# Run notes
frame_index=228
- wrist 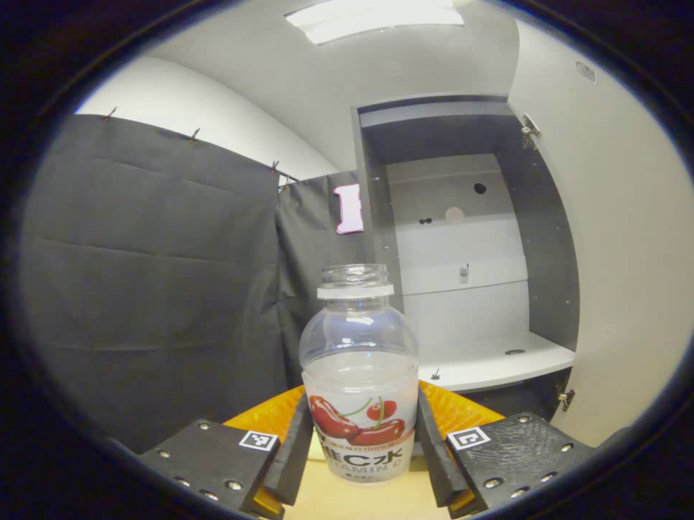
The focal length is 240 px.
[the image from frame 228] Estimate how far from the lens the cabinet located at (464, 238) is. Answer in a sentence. The z-distance from the camera to the cabinet located at (464, 238) is 57.2 cm.
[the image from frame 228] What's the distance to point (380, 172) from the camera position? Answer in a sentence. Seen from the camera, point (380, 172) lies at a depth of 54.6 cm.
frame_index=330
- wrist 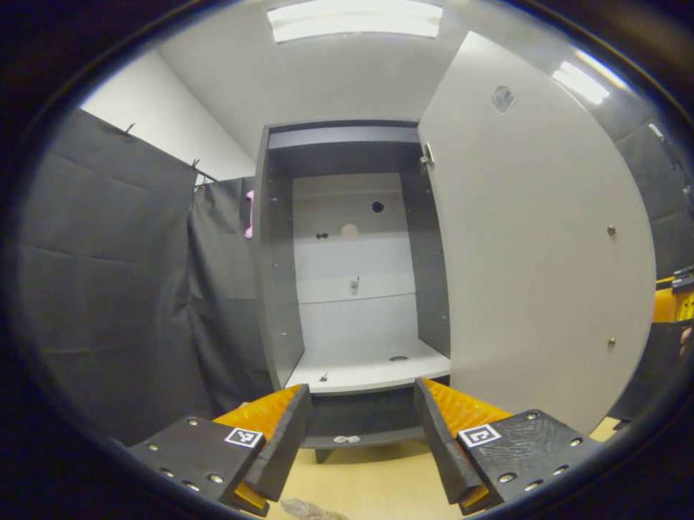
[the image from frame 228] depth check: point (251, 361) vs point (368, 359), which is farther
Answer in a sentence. Between point (251, 361) and point (368, 359), the greater distance from the camera belongs to point (251, 361).
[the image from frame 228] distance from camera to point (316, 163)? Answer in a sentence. The camera is separated from point (316, 163) by 261.6 cm.
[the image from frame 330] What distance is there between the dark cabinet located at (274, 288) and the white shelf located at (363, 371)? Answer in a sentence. The direct distance between the dark cabinet located at (274, 288) and the white shelf located at (363, 371) works out to 28.2 cm.
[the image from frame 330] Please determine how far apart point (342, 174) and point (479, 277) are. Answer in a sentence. Taking depth into account, point (342, 174) and point (479, 277) are 58.5 cm apart.
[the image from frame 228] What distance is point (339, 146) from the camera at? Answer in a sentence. Point (339, 146) lies at roughly 282.5 cm from the camera.
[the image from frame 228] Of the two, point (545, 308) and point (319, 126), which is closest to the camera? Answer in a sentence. Of point (319, 126) and point (545, 308), the one nearer the lens is point (545, 308).
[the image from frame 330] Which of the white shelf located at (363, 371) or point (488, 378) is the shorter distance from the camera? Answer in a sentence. When the white shelf located at (363, 371) and point (488, 378) are compared by distance to the camera, the closer is point (488, 378).
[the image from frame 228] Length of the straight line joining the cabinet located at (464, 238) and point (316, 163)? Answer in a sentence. As the crow flies, the cabinet located at (464, 238) to point (316, 163) is 251.5 cm.
